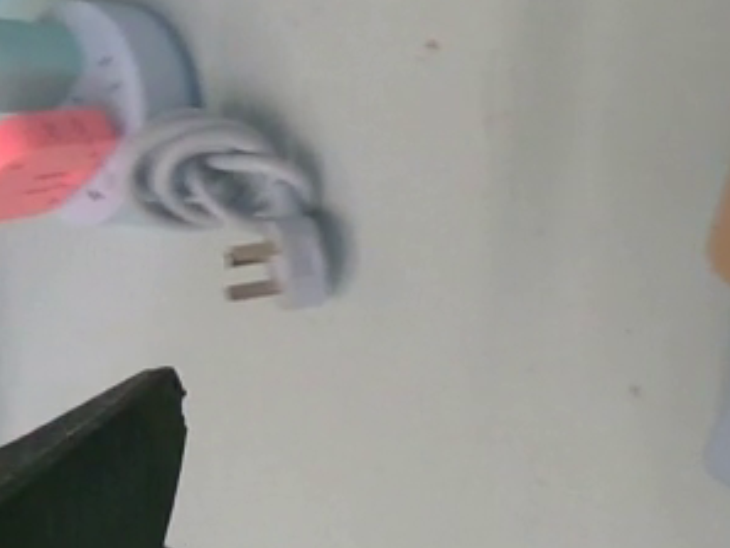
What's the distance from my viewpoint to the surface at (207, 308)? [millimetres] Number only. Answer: 447
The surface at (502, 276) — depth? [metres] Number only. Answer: 0.35
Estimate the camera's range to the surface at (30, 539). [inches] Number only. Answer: 4
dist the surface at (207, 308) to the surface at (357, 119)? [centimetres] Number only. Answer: 12
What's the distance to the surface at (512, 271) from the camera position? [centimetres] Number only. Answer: 34
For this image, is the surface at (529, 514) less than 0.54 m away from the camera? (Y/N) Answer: Y
